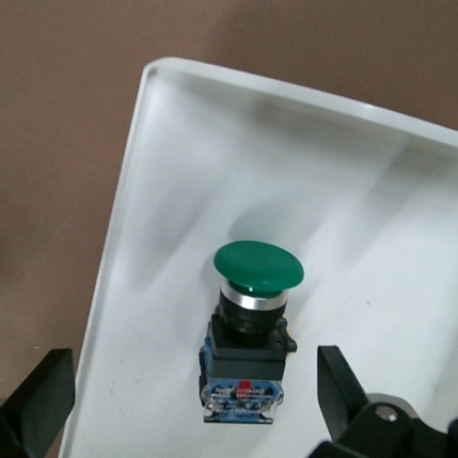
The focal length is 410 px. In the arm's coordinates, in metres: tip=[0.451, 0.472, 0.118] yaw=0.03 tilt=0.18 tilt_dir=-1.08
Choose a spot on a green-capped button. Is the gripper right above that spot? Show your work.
Green-capped button: at (252, 330)
Where the gripper would land: (192, 303)
Offset right in the picture ~ 0.025 m
Offset up in the picture ~ 0.002 m
Picture right, in the arm's axes = (cos(yaw), sin(yaw)) = (cos(0.03), sin(0.03)) = (1.000, 0.030)
Picture up, in the arm's axes = (-sin(yaw), cos(yaw)) = (-0.030, 1.000)
Move = offset right * picture right + offset up * picture up = 0.025 * (1.000, 0.030) + 0.002 * (-0.030, 1.000) = (0.025, 0.003) m
Target = tip + move = (0.451, 0.472) + (0.025, 0.003) = (0.476, 0.475) m
Distance to move = sqrt(0.025**2 + 0.003**2) = 0.025 m
Lined up (within 0.02 m)? 0.025 >= 0.02, so no
